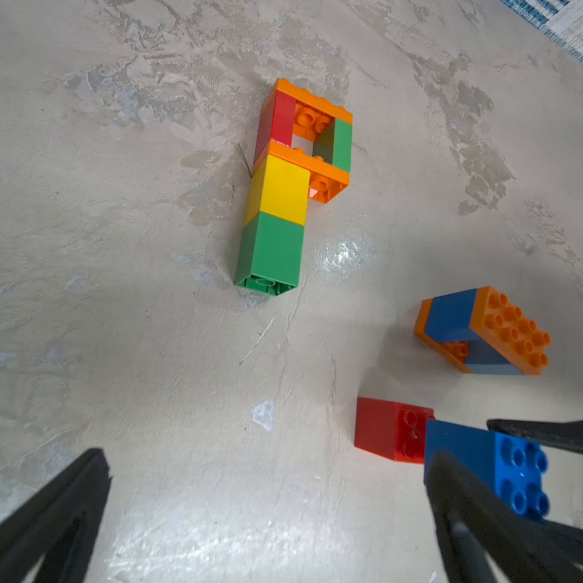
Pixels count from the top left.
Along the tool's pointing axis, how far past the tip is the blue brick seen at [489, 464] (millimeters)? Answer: About 36 millimeters
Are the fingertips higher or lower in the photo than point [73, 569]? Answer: Higher
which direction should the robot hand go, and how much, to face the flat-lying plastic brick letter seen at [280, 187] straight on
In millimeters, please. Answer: 7 millimeters to the right; 45 millimeters up
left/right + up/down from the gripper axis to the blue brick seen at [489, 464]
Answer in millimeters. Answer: 102 millimeters to the right; 50 millimeters down
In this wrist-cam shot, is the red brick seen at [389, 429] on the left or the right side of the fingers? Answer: Right
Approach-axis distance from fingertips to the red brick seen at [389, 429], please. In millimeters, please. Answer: About 80 millimeters
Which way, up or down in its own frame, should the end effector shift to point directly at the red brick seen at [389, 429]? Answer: Down
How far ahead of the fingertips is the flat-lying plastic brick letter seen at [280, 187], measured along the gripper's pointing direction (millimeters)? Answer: About 151 millimeters
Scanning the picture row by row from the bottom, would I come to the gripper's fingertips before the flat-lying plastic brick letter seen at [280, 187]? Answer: Yes
